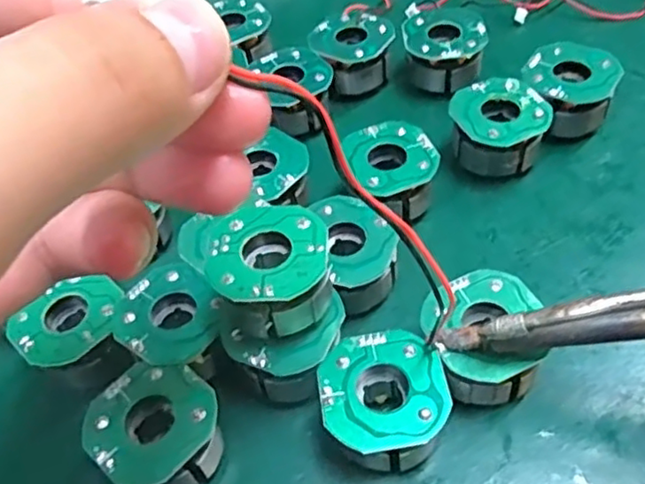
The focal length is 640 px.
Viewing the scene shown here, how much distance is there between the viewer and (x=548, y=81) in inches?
8.58

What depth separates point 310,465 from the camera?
0.543ft

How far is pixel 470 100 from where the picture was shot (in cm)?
21.4

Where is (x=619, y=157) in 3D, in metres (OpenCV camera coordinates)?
(0.102, -0.029, 0.221)

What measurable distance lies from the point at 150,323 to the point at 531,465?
10.5 cm

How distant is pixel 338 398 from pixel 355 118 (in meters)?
0.129

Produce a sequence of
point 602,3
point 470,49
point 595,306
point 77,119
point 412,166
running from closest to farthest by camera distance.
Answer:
point 77,119 → point 595,306 → point 412,166 → point 470,49 → point 602,3

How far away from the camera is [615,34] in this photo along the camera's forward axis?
262mm

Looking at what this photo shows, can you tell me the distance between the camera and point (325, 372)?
0.158 metres

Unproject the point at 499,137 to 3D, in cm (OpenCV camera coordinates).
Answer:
(5.6, -3.3, 20.3)

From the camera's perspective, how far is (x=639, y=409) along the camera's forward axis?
16.4cm

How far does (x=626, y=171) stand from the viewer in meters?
0.216

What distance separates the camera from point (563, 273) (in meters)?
0.194

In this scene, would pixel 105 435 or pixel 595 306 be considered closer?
pixel 595 306

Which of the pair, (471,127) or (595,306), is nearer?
(595,306)

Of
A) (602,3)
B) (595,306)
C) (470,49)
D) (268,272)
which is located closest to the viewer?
(595,306)

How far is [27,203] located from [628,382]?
159 mm

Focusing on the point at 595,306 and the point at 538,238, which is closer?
the point at 595,306

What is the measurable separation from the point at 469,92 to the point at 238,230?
101 millimetres

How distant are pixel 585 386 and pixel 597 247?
49 millimetres

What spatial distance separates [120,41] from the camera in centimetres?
6.8

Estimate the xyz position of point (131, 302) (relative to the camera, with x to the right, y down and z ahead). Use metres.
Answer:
(-0.053, 0.017, 0.177)

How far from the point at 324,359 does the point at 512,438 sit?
5.3 centimetres
